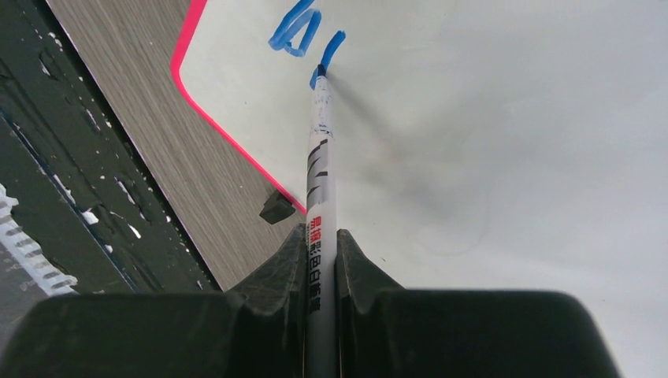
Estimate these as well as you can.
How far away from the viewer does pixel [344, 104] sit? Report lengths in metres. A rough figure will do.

Approx. 0.15 metres.

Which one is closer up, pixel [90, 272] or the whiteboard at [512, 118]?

The whiteboard at [512, 118].

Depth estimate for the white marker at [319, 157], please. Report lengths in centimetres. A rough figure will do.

Approx. 12 centimetres.

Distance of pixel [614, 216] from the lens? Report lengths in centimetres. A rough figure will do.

Approx. 12 centimetres.

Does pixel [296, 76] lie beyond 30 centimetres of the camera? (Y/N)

N.

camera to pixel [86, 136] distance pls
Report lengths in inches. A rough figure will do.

Approx. 10 inches.

